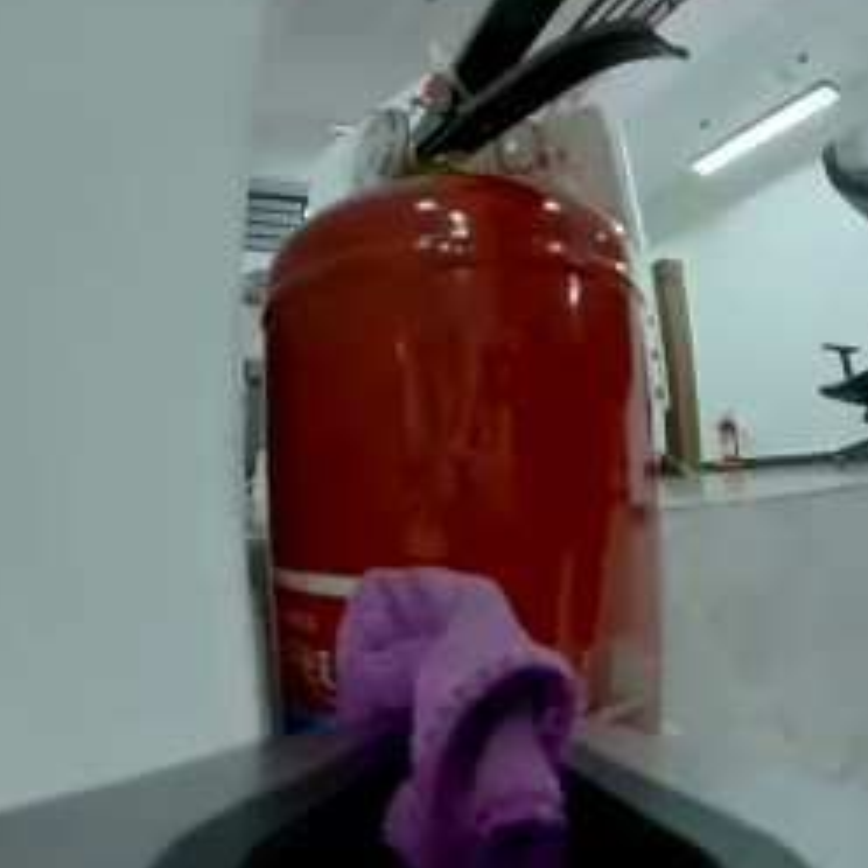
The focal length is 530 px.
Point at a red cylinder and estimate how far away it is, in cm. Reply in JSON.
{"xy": [456, 358], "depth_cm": 11.9}
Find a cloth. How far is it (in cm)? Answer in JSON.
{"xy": [442, 670], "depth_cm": 9.3}
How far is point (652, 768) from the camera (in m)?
0.079
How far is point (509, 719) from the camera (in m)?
0.089
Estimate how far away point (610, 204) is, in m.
0.190
